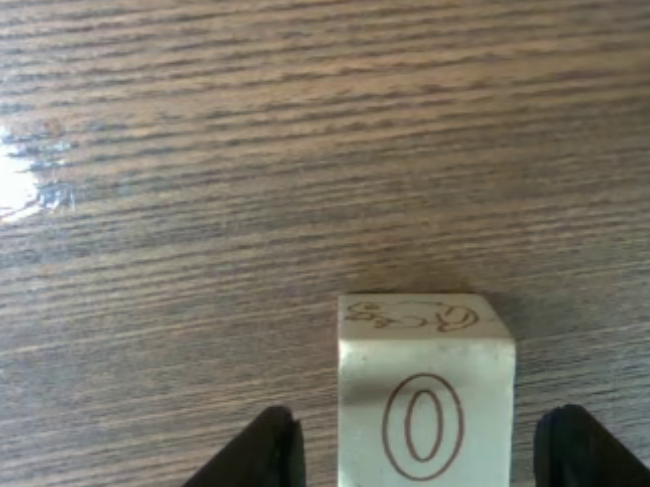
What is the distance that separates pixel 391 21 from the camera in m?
0.127

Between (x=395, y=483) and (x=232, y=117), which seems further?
(x=232, y=117)

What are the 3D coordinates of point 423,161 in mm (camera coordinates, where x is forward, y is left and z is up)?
(132, -20, 17)

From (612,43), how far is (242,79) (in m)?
0.076

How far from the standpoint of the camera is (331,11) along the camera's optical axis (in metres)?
0.127

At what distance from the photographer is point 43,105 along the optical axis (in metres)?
0.133

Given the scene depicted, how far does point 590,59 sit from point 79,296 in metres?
0.115

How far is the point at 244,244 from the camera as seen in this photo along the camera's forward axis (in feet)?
0.450

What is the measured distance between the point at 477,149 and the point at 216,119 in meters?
0.053

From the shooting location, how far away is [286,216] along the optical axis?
13.6 cm

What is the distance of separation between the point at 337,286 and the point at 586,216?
2.17 inches

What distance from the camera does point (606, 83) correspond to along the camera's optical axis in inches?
5.02

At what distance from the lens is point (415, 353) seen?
10.8 cm

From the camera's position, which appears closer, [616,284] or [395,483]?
[395,483]

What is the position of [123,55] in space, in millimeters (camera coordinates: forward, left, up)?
(131, 38, 36)

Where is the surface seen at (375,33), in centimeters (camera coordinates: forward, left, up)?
(12.8, -1.0, 4.2)

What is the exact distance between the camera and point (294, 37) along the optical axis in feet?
0.422

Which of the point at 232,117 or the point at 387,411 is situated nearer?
the point at 387,411

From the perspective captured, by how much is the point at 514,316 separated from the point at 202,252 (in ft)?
0.219

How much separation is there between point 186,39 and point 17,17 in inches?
1.22

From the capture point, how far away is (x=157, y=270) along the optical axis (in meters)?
0.139
